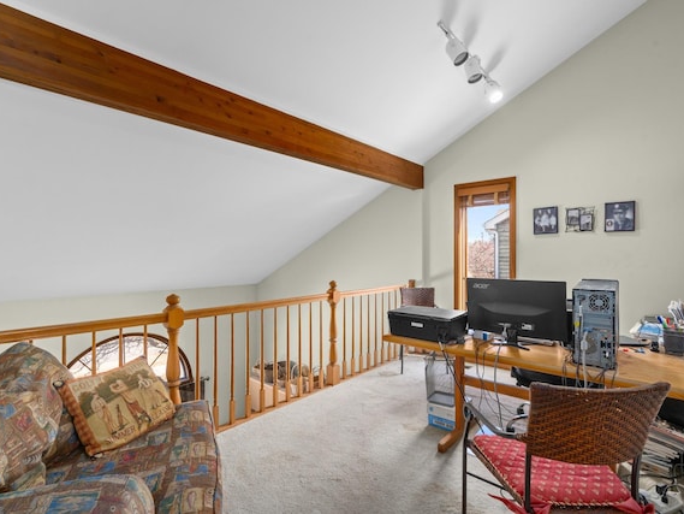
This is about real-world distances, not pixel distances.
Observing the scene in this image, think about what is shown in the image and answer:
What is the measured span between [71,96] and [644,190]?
4543mm

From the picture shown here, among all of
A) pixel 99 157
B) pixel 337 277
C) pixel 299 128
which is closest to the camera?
pixel 99 157

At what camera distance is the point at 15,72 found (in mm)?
1793

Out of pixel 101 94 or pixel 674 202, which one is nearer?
pixel 101 94

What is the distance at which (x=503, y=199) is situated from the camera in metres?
4.24

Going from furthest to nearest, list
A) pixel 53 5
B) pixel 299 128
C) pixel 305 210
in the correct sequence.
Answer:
pixel 305 210 → pixel 299 128 → pixel 53 5

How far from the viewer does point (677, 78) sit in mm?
3202

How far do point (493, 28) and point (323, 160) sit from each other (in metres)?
1.78

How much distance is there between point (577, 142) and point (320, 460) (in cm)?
384

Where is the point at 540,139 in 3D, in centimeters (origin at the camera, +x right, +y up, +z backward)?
(217, 129, -393)

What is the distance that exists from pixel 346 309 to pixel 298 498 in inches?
139

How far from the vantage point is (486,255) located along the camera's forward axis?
14.6ft

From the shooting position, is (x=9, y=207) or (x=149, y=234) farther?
(x=149, y=234)

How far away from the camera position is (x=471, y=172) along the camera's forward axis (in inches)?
174

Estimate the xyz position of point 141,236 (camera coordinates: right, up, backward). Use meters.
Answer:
(-2.04, 0.21, -3.73)

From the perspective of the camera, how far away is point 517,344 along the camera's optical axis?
2.11m

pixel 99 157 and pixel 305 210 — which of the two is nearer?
pixel 99 157

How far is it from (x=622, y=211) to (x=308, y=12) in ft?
11.0

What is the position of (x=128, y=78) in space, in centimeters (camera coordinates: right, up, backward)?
(-125, 104, -214)

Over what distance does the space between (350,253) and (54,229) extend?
3.47 metres

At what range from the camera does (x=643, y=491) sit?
1868 millimetres

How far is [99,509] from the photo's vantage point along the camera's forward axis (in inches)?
36.2

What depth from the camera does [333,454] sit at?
238 centimetres
